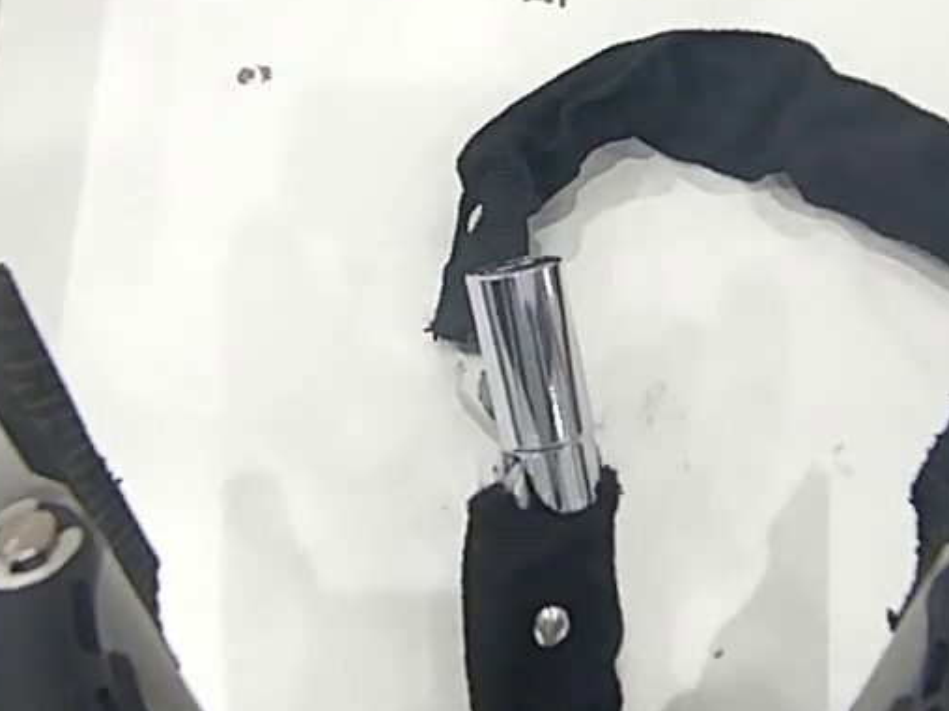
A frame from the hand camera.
will need to grip the chrome cylinder at pixel (535, 377), how wide is it -> 1.8 cm.
Longest visible extent of the chrome cylinder at pixel (535, 377)? -> 4.6 cm.
I want to know how far the chrome cylinder at pixel (535, 377) is from the camera. -> 16.3 cm.
